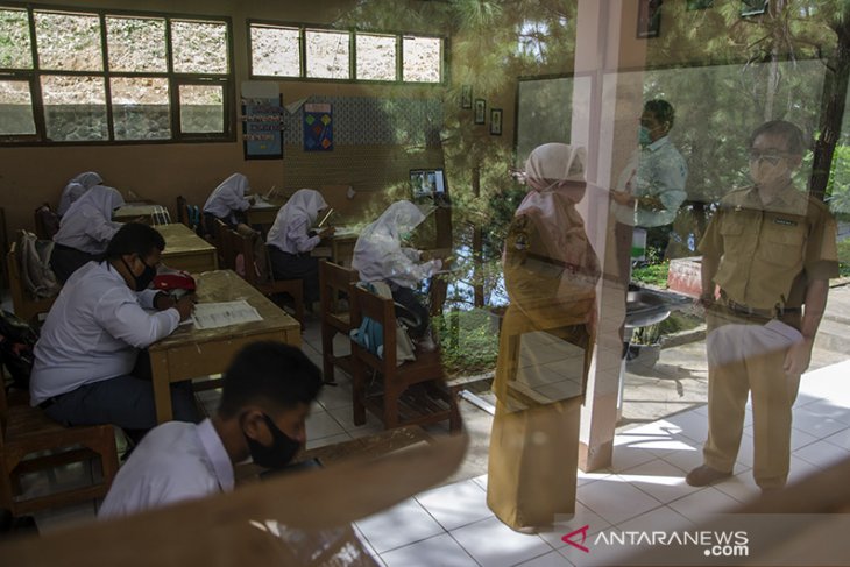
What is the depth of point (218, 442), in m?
0.832
